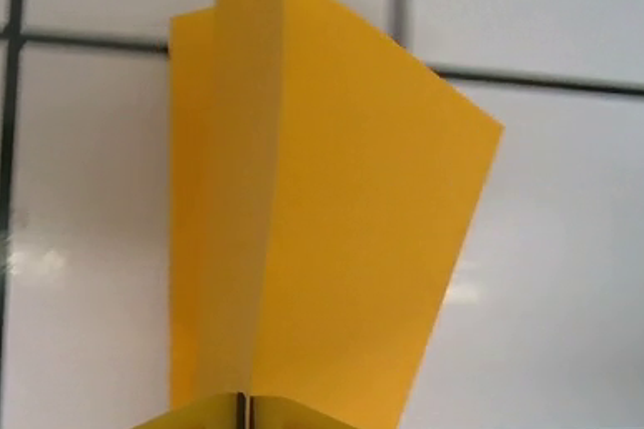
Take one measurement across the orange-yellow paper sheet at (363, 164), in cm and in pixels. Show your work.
Real size ≈ 8.5 cm
Endpoints: (171, 134), (480, 183)
Apparent size = √((480 − 171)² + (183 − 134)²) = 313 px
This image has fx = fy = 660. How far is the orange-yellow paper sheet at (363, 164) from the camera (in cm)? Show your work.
Distance from the camera = focal length × real size ÷ apparent size = 660 × 8.5 ÷ 313 = 17.9 cm
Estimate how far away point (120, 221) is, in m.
0.165
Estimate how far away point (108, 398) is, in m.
0.163
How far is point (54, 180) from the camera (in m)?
0.162
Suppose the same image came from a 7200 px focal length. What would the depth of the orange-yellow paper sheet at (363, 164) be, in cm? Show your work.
Distance from the camera = focal length × real size ÷ apparent size = 7200 × 8.5 ÷ 313 = 195.5 cm
